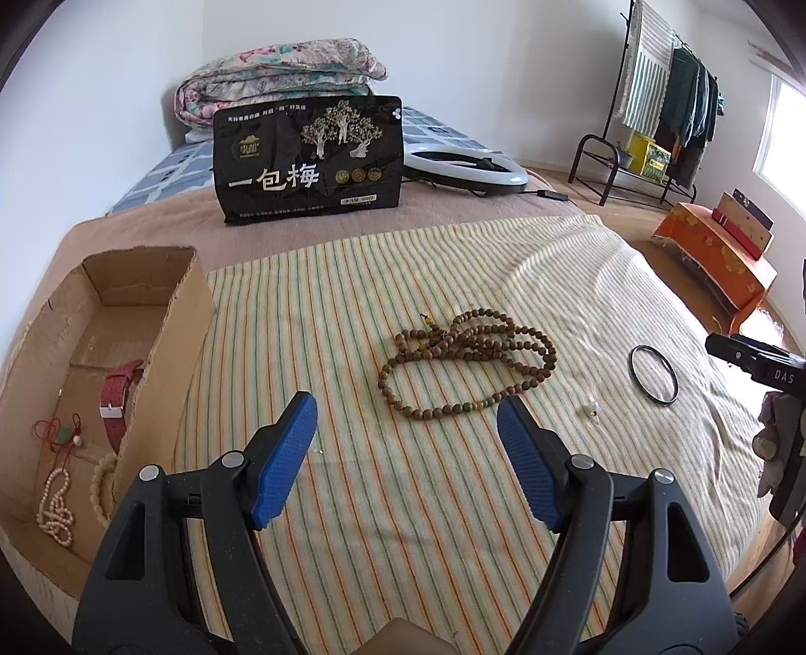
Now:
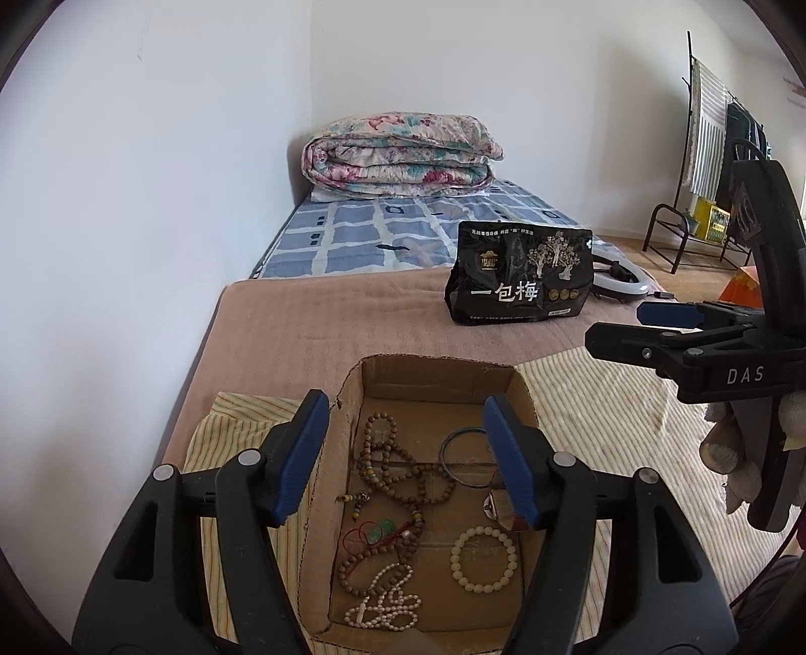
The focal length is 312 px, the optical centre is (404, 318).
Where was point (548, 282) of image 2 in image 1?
[335, 163]
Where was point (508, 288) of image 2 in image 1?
[274, 174]
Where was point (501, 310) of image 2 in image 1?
[272, 201]
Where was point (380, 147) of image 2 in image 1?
[251, 79]
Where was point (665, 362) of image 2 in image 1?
moved
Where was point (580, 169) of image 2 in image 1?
[494, 96]
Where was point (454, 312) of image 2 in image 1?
[227, 214]
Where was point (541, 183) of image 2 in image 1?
[448, 110]
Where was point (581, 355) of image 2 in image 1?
[365, 245]
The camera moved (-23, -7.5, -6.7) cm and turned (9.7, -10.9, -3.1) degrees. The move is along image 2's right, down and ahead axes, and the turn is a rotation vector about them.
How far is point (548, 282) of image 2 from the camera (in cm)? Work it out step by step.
Match in image 1: (335, 163)
Lens distortion: too large to triangulate
Estimated depth ≈ 44.1 cm
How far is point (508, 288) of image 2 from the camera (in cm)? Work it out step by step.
Match in image 1: (274, 174)
Lens distortion: too large to triangulate
Estimated depth ≈ 43.2 cm
